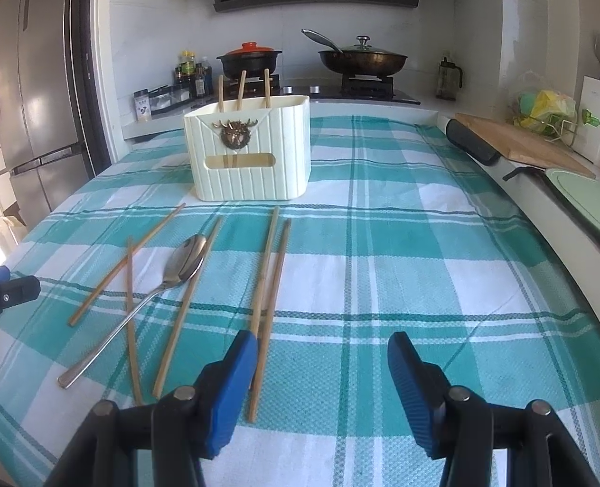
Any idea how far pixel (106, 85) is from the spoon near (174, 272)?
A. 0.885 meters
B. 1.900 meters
A
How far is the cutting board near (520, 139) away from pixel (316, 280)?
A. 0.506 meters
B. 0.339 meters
A
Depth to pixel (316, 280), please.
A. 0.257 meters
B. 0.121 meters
A
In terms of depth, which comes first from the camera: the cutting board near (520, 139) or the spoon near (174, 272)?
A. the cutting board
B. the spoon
B
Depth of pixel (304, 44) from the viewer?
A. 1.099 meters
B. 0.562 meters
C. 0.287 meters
A
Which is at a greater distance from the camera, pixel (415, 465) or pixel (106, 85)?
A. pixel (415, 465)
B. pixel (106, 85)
B
